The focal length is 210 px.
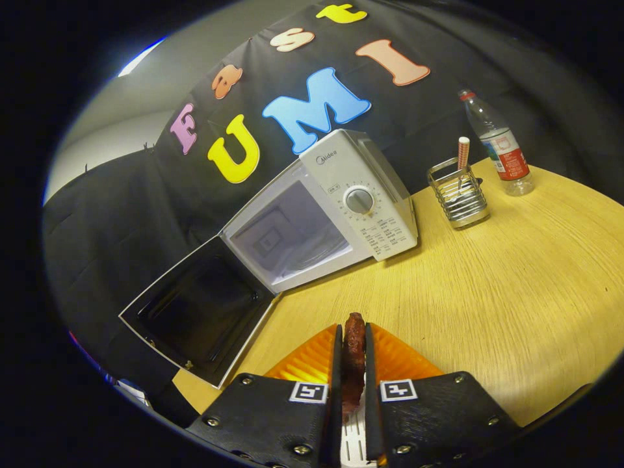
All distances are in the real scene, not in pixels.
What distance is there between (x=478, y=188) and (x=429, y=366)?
304 millimetres

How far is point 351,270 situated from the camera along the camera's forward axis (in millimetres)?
395

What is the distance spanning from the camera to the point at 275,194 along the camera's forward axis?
0.372 metres

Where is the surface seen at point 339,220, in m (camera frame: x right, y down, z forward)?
(0.045, -0.025, 0.346)

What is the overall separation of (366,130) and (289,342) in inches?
28.33

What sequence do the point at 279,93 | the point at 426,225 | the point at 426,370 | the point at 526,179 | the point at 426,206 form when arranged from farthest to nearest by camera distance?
the point at 279,93 → the point at 426,206 → the point at 426,225 → the point at 526,179 → the point at 426,370

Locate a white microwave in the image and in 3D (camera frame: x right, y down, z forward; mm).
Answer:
[348, 201], at (52, -56, 306)

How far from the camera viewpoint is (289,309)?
0.417m

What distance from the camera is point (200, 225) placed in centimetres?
110.6

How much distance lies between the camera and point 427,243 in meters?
0.311

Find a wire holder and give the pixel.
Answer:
(459,194)

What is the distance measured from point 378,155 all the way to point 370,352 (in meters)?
0.414

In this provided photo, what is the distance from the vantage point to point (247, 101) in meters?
0.747

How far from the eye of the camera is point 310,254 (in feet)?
1.696

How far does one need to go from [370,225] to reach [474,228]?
168mm

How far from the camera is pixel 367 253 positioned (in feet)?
1.182

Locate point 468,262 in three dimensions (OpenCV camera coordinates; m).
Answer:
(0.194, 0.040, 0.212)

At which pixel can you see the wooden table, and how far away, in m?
(517, 286), 0.130 m

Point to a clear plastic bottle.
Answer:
(498,144)

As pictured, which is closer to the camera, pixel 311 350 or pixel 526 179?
pixel 311 350

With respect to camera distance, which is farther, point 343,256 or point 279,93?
point 279,93
